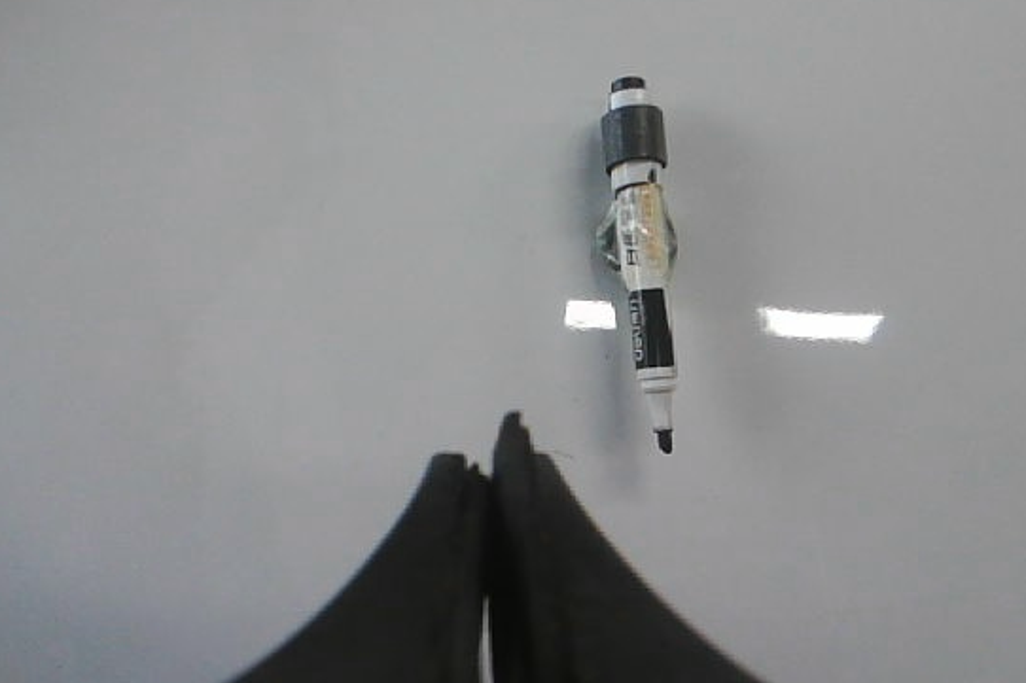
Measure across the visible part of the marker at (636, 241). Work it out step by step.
Actual size ≈ 13.8 cm
Edge pixels: (619, 80), (659, 447)
Size in the image = √((659 − 619)² + (447 − 80)²) = 369 px
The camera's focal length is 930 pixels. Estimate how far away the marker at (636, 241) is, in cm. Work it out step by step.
Depth = focal length × actual size ÷ size in the image = 930 × 13.8 ÷ 369 = 34.8 cm
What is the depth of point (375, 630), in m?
0.078
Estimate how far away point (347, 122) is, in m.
0.368
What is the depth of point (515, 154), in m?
0.367
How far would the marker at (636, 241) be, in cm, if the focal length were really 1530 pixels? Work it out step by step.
Depth = focal length × actual size ÷ size in the image = 1530 × 13.8 ÷ 369 = 57.2 cm
